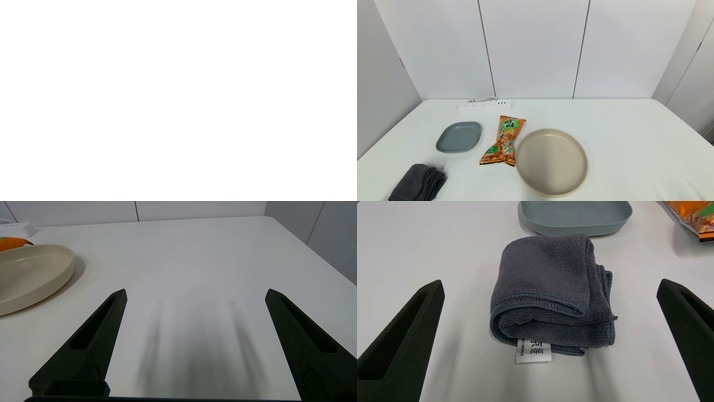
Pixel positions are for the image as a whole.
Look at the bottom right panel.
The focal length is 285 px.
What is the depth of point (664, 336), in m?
0.22
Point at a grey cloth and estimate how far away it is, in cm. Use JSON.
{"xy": [551, 293], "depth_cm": 19.5}
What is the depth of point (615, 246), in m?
0.32
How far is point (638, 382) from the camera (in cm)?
19.4
